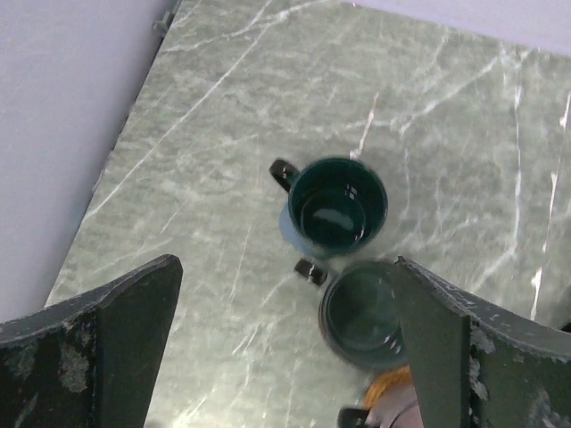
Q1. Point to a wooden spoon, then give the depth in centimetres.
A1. The camera can't see the wooden spoon from here.

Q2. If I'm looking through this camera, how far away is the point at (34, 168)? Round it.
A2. 39 cm

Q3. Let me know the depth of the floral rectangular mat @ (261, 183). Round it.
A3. No floral rectangular mat in view, so I can't say.

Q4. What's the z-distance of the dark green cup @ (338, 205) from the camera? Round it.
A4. 43 cm

